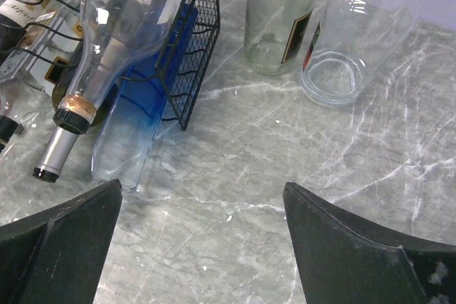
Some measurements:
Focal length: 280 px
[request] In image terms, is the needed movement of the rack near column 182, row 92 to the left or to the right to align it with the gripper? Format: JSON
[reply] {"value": "right"}
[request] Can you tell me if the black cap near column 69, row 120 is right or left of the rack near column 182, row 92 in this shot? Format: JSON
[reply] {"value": "left"}
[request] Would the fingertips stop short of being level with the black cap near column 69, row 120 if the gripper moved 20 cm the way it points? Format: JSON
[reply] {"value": false}
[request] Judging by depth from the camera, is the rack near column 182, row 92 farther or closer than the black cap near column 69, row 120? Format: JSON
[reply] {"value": "farther"}
